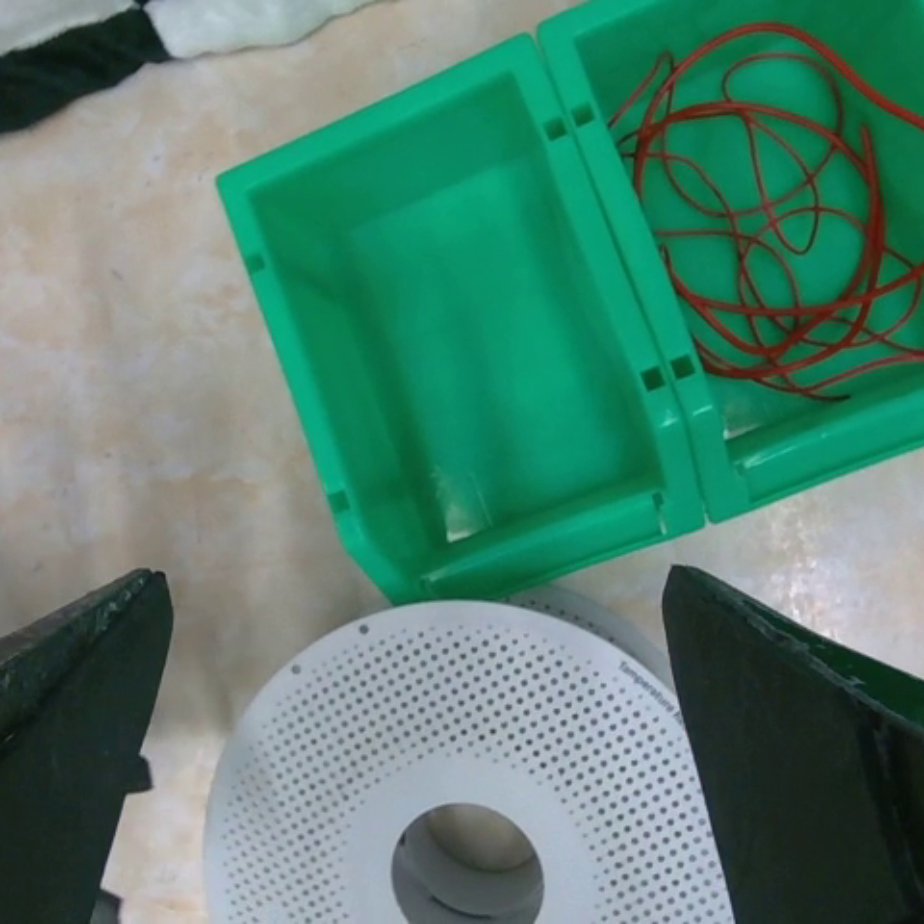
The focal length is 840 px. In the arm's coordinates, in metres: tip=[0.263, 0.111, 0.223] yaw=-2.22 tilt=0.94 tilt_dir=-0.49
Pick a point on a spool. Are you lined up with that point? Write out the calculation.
Spool: pixel (457, 784)
Spot straight below the gripper: (513, 545)
Gap right in the image ≈ -0.017 m
Gap up in the image ≈ -0.084 m
Image right, in the arm's axes = (cos(yaw), sin(yaw)) = (cos(-2.22), sin(-2.22)) = (-0.605, -0.797)
Image up, in the arm's axes = (-sin(yaw), cos(yaw)) = (0.797, -0.605)
Move = gap right × image right + gap up × image up = -0.017 × (-0.605, -0.797) + (-0.084) × (0.797, -0.605) = (-0.057, 0.064) m
Goal = tip + move = (0.263, 0.111) + (-0.057, 0.064) = (0.206, 0.175) m
Distance to move = √((-0.057)² + 0.064²) = 0.086 m
Lined up (within 0.02 m)? 0.086 ≥ 0.02, so no
